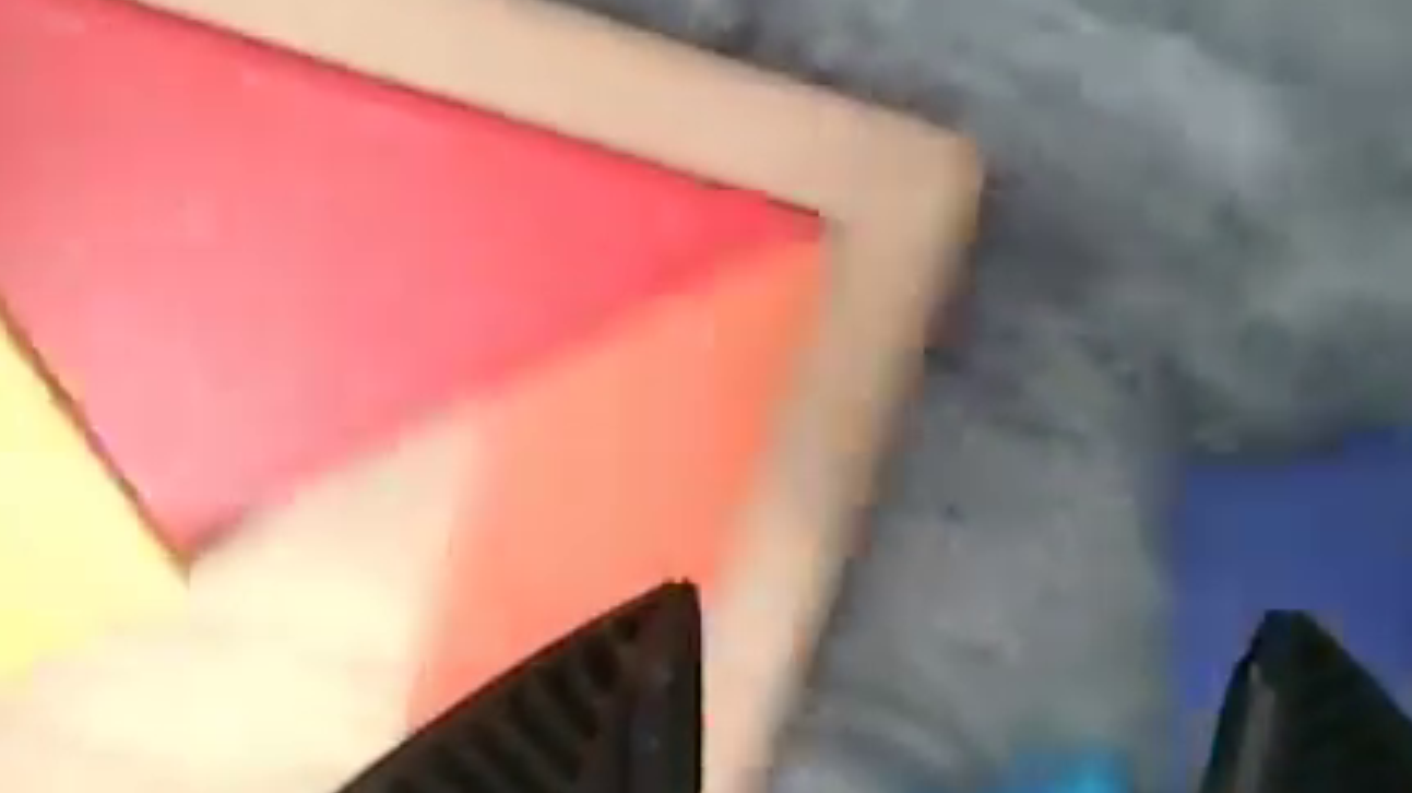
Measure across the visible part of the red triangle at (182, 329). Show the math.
Actual size ≈ 4.5 cm
Opposite edges: (133, 488), (270, 46)
Apparent size = √((270 − 133)² + (488 − 46)²) = 463 px
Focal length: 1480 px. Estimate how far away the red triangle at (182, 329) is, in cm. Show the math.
Distance from the camera = focal length × actual size ÷ apparent size = 1480 × 4.5 ÷ 463 = 14.4 cm
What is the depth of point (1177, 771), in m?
0.157
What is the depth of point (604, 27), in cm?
12.7
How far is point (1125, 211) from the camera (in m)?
0.139
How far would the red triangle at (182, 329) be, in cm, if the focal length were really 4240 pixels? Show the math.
Distance from the camera = focal length × actual size ÷ apparent size = 4240 × 4.5 ÷ 463 = 41.2 cm
